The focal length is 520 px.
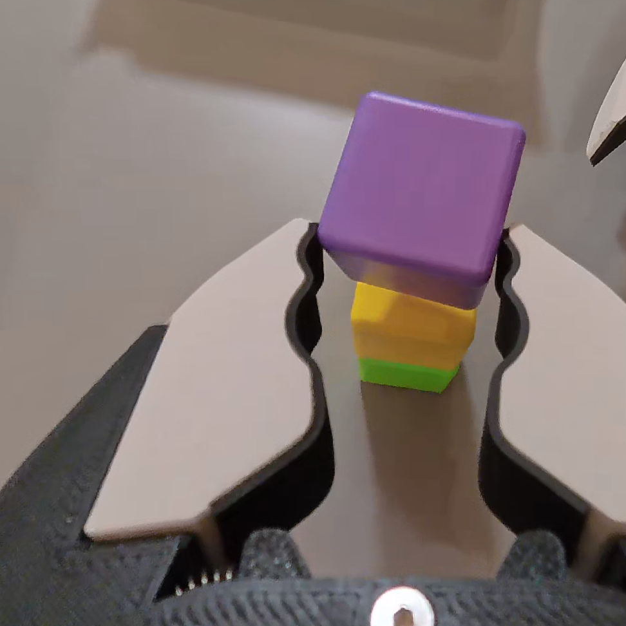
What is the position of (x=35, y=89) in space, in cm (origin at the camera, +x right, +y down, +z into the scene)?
(-15.4, -13.2, 32.7)

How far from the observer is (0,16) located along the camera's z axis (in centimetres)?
34.9

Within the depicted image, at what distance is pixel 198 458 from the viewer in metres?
0.076

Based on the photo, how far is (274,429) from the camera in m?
0.078

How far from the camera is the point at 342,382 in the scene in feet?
0.820

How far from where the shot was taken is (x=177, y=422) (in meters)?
0.082

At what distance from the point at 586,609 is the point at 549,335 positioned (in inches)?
1.80

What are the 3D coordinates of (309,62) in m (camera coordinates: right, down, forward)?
(0.001, -0.158, 0.318)

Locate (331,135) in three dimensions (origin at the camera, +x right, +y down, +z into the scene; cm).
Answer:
(1.4, -10.5, 29.8)

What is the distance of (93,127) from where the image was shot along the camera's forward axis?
314 millimetres

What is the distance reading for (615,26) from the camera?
30.8 cm

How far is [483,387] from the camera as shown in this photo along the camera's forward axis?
0.241 m

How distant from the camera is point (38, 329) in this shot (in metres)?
0.275
